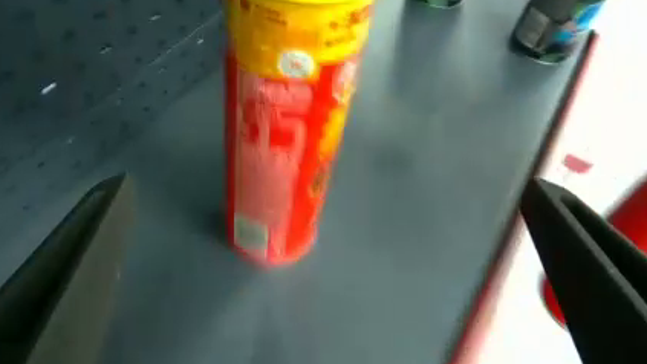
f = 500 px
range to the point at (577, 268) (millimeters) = 106
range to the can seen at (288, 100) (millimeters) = 237
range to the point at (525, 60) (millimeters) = 551
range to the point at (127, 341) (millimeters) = 300
